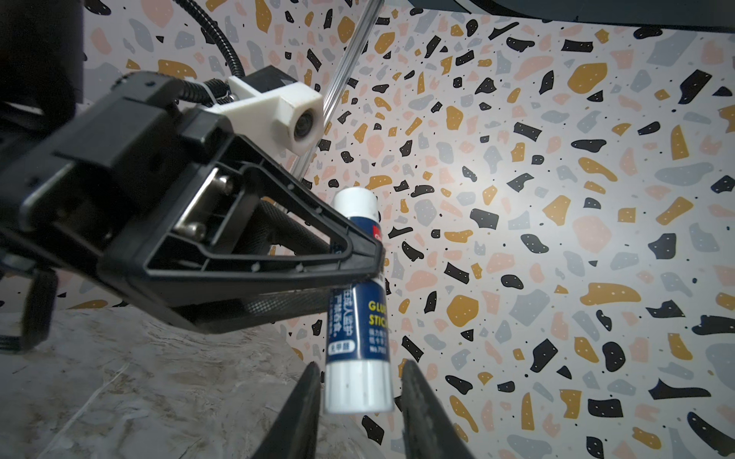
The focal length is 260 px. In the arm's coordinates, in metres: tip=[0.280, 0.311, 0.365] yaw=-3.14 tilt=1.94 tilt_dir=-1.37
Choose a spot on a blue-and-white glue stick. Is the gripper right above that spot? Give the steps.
Blue-and-white glue stick: at (358, 384)
Going straight down, the gripper lands at: (358, 374)
Offset right in the image ≈ 0.000 m
Offset up in the image ≈ -0.007 m
Image right, in the arm's axes = (cos(yaw), sin(yaw)) = (cos(-3.14), sin(-3.14)) = (-1.000, -0.002)
Image up, in the arm's axes = (-sin(yaw), cos(yaw)) = (0.002, -1.000)
Move = offset right × image right + offset up × image up = 0.000 × (-1.000, -0.002) + (-0.007) × (0.002, -1.000) = (0.000, 0.007) m
Target = tip + move = (0.280, 0.311) + (0.000, 0.007) = (0.280, 0.318) m
Distance to move = √(0.000² + 0.007²) = 0.007 m
Lined up (within 0.02 m)? 0.007 < 0.02, so yes
